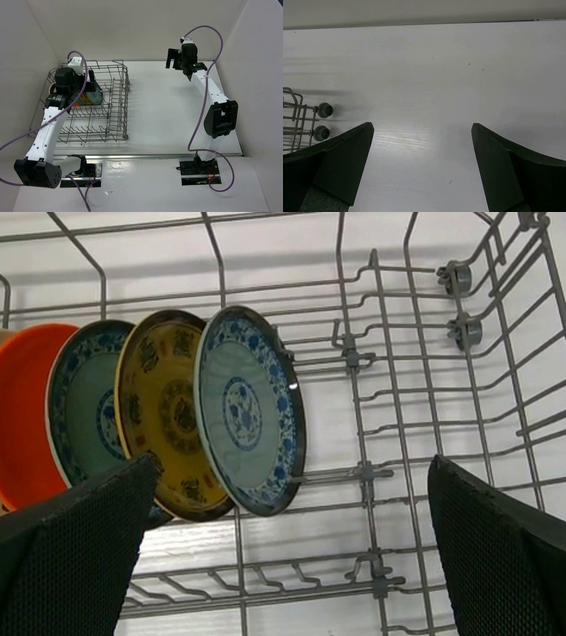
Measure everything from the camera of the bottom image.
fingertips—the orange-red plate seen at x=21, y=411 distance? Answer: roughly 0.235 metres
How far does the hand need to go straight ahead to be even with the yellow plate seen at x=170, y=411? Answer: roughly 0.123 metres
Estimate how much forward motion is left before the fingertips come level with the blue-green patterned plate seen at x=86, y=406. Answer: roughly 0.115 metres
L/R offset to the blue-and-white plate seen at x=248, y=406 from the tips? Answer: 0.039 metres to the left
